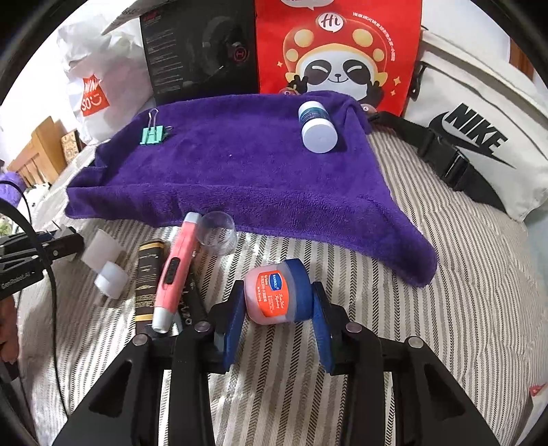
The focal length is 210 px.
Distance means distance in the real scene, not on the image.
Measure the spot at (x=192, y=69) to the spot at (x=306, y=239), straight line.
Roughly 0.337 m
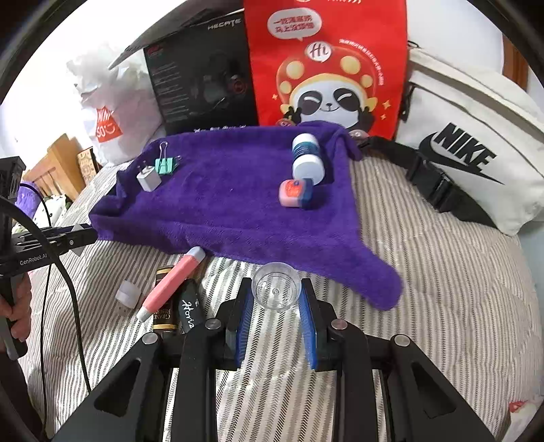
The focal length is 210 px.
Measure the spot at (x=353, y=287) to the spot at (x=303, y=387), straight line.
Roughly 0.089 m
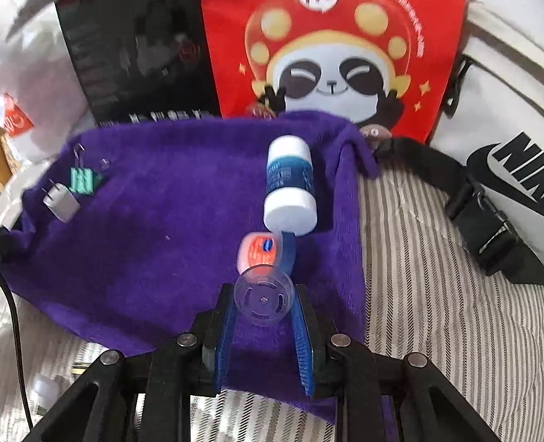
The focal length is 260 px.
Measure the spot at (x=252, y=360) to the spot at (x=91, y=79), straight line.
Roughly 0.371 m
